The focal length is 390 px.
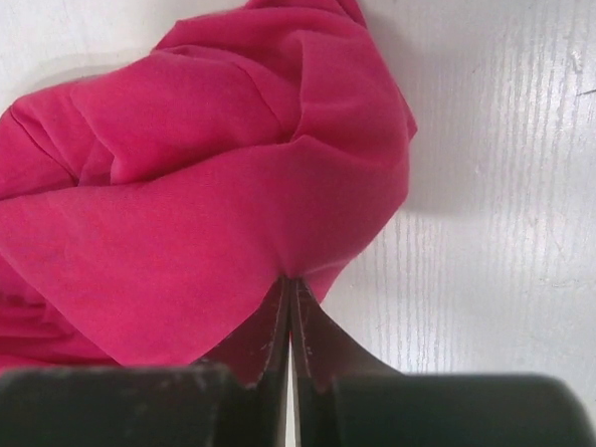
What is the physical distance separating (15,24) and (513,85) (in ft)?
0.823

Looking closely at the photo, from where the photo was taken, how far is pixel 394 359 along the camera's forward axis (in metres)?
0.210

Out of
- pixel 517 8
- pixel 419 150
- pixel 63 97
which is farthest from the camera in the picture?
pixel 63 97

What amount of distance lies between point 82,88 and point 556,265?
222 millimetres

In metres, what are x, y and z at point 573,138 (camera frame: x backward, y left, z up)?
(-0.142, -0.100, 0.031)

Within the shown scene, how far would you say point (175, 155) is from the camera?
174mm

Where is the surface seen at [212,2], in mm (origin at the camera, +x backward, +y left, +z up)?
(-169, 37, 96)

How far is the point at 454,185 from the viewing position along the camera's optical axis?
6.41 inches

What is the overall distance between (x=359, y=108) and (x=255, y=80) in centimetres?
4.5

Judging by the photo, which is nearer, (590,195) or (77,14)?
(590,195)

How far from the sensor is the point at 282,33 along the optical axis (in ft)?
0.504

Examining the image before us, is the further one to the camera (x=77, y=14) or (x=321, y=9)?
(x=77, y=14)

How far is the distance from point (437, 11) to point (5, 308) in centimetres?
32.3

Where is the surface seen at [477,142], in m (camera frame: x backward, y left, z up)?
(-0.153, -0.070, 0.032)

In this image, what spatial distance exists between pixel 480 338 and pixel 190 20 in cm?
19.5

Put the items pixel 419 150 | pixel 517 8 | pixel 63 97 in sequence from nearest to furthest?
pixel 517 8
pixel 419 150
pixel 63 97

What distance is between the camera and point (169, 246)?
179 millimetres

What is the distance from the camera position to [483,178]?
0.518ft

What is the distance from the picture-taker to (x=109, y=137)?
0.176 meters

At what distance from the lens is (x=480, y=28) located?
13.8 centimetres

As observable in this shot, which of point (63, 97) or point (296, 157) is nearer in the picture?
point (296, 157)

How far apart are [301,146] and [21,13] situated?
0.184m

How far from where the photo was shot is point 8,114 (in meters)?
0.215
